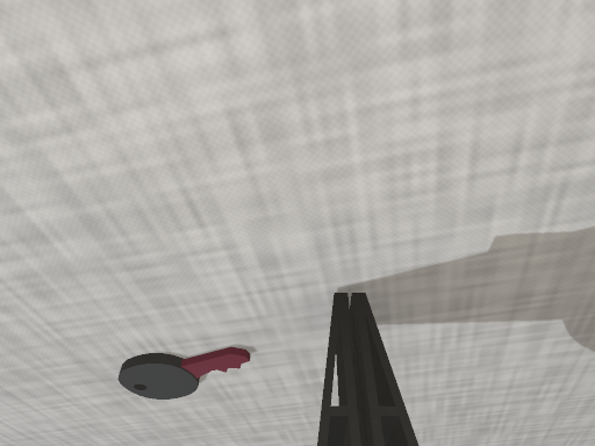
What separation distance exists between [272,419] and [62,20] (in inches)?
5.50

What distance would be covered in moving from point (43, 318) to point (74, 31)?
7.6cm

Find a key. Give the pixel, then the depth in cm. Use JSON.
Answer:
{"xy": [176, 372], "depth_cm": 11.5}

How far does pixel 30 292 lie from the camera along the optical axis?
94mm

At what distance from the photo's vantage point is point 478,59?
6.0cm

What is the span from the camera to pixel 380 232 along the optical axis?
0.275ft

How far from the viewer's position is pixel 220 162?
0.232 ft

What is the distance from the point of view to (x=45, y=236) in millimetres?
82

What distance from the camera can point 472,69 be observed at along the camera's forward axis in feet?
0.20

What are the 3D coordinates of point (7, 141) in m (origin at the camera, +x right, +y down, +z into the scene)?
(-0.049, -0.014, 0.067)

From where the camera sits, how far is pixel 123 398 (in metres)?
0.13

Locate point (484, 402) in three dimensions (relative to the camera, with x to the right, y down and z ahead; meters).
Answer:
(0.067, 0.065, 0.142)

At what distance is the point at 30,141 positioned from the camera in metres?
0.07
